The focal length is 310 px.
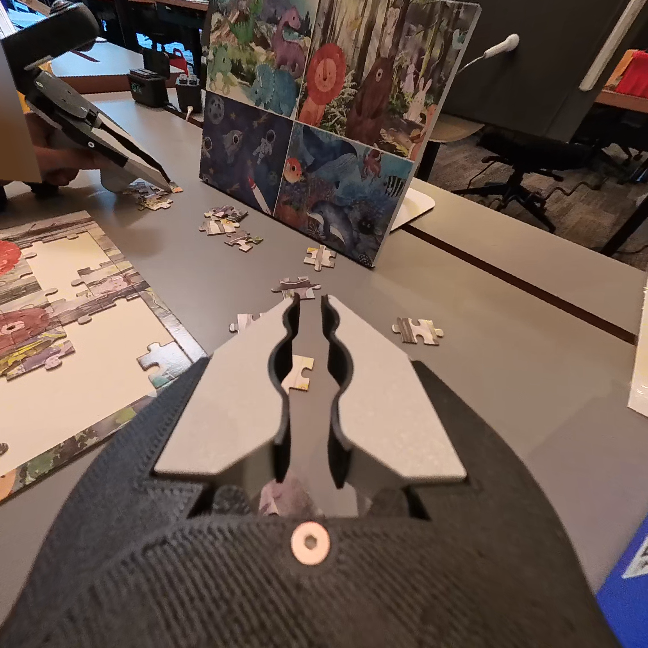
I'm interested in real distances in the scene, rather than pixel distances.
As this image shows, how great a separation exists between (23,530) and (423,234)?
1.504 ft

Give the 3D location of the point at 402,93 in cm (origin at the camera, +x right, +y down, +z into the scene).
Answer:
(7.0, -20.7, 28.7)

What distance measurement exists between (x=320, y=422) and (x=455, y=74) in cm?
30.4

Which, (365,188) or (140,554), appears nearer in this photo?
(140,554)

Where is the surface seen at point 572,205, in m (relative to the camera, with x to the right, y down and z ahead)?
(1.840, -0.874, 2.410)

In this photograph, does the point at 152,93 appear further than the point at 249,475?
Yes

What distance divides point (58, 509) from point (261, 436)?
18.0cm

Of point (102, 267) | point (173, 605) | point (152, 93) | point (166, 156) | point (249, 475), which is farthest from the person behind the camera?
point (152, 93)

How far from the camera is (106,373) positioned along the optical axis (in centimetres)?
22.5

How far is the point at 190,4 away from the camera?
201.2 centimetres

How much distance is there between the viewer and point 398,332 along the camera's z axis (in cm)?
29.5

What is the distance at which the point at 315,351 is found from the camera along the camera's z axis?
26.6 centimetres

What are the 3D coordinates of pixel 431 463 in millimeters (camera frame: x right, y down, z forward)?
(22, 29, 67)

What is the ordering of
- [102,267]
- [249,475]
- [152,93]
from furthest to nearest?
[152,93] > [102,267] > [249,475]

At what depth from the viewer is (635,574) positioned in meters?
0.162

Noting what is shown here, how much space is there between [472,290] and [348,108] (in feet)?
0.754

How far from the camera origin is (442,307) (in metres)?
0.327

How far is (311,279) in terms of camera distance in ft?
1.094

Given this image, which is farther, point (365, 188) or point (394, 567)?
point (365, 188)

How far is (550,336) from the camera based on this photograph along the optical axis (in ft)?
1.039

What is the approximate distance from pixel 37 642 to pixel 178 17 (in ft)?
10.887

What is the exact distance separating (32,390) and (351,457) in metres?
0.251

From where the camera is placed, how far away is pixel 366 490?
74 millimetres
